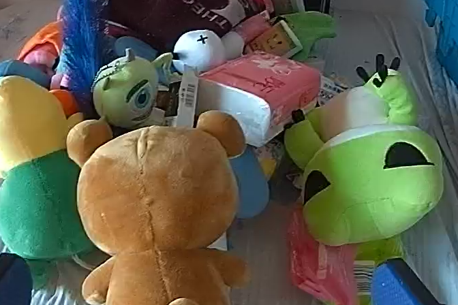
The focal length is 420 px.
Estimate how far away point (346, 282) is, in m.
0.337
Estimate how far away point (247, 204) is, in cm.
36.0
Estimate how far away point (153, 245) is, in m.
0.278
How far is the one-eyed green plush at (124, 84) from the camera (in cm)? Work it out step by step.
Physical span ≈ 5.9 cm
Opposite edges: (96, 74), (156, 96)
Apparent span = √((156 − 96)² + (96 − 74)²) = 64 px
Distance from the camera = focal length × physical span ÷ apparent span = 420 × 5.9 ÷ 64 = 38.7 cm
